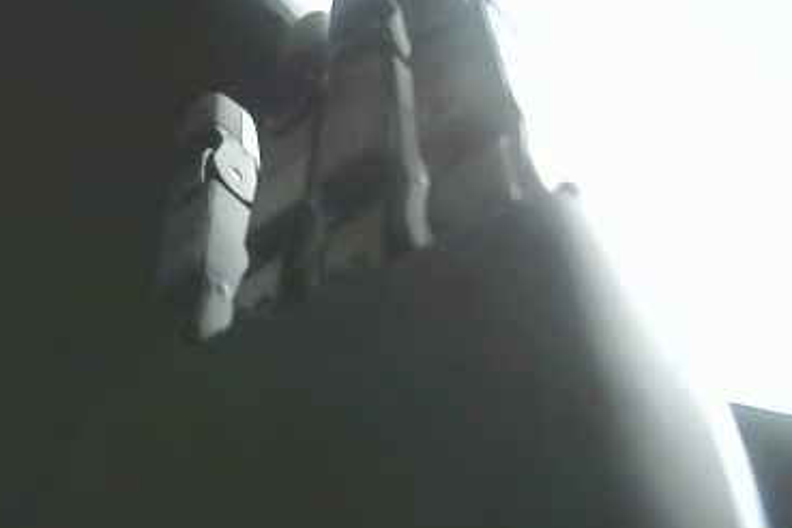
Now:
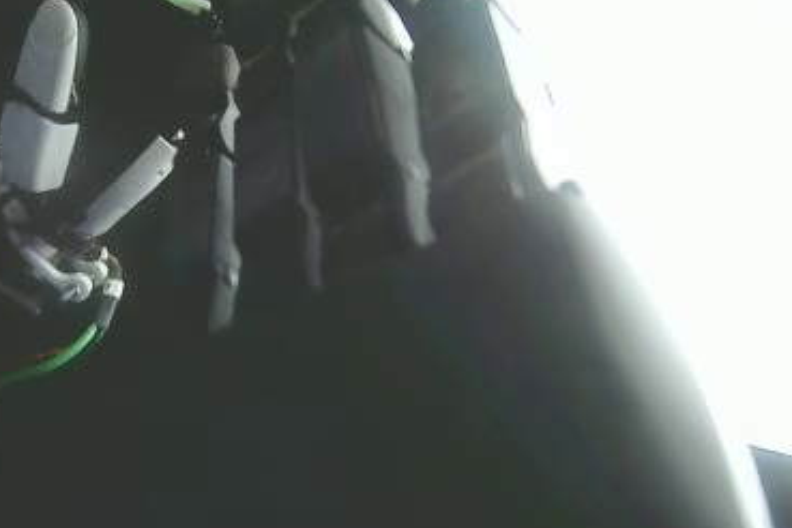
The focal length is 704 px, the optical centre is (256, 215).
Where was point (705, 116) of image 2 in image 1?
[744, 53]
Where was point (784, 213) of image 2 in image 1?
out of view
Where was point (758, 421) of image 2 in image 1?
out of view
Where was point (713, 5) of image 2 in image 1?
out of view
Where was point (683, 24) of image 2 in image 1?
out of view
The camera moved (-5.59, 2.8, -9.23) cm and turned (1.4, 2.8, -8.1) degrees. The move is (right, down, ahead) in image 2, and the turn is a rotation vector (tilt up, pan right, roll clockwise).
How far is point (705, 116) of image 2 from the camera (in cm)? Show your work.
Same point in image 1: (744, 53)
Lens distortion: small
With the camera's turn undone = (744, 53) rotated by (-1.4, -2.8, 8.1) degrees = (709, 141)
Shift in y = 141 - 116 = 25 px
Pixels from centre = 141 - 215 = -74 px
Depth = (focal length × move down - pixels from centre × move ahead) / shift = (704 × 2.8 - (-74) × (-9.23)) / 25 = (1971.2 - 683.02) / 25 = 1288.18 / 25 = 51.5 cm
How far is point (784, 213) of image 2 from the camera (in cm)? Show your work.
Same point in image 1: out of view, so can't triangulate
Depth by eye ≈ 53.0 cm
